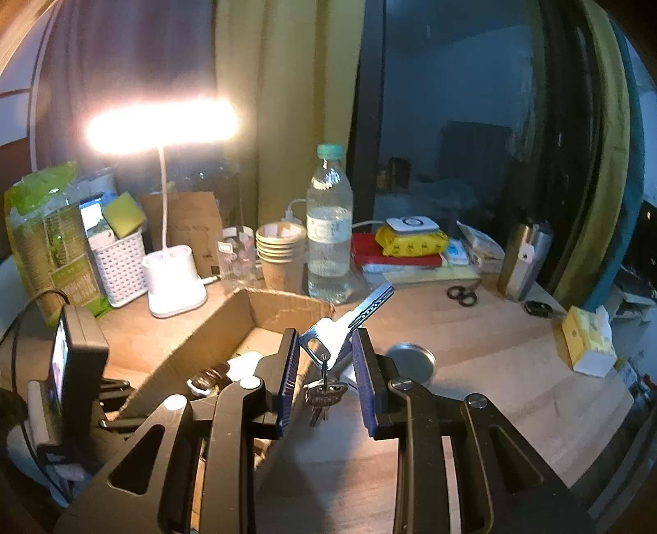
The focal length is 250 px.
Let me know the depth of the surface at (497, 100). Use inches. 20.9 inches
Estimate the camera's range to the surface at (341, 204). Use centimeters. 31.9 centimeters
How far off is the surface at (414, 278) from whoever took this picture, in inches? 18.0 inches
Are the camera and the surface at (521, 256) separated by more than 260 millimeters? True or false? true
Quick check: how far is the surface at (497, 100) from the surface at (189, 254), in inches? 37.4 inches
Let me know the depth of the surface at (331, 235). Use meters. 0.332 meters
